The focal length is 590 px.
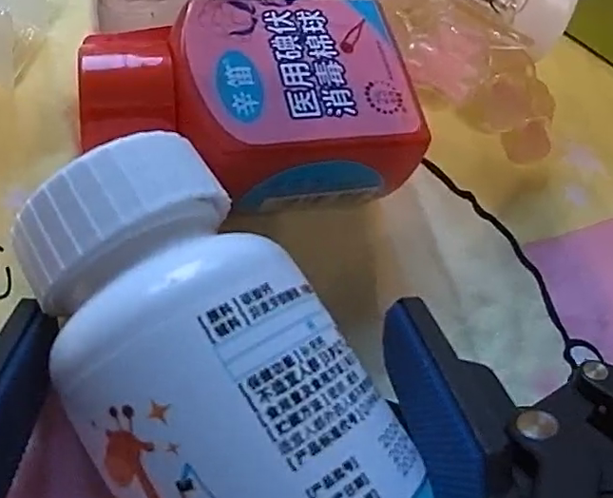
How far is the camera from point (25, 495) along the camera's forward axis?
0.338 ft

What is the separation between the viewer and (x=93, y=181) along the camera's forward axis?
9.7 centimetres

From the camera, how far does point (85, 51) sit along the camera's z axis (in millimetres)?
120

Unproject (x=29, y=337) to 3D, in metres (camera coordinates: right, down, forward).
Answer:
(-0.049, 0.017, 0.097)

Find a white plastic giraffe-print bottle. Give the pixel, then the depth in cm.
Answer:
(235,423), 8.4 cm

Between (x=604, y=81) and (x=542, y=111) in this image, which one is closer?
(x=542, y=111)

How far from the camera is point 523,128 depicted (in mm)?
187

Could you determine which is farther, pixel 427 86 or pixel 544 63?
pixel 544 63

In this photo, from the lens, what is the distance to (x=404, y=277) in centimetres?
15.6

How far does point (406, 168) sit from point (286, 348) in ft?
0.228

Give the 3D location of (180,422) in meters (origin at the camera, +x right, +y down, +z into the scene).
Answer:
(-0.018, 0.026, 0.084)

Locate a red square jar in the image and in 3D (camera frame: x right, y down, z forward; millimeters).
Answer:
[274, 101], at (-7, -32, 126)

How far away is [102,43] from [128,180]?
47mm

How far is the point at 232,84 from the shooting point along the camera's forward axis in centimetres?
12.4

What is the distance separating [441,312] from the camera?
15.4 centimetres

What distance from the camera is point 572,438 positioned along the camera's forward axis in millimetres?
79

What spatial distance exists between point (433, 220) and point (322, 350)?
0.273 ft

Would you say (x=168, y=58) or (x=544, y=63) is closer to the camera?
(x=168, y=58)

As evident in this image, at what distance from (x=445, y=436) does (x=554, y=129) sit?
0.484 feet
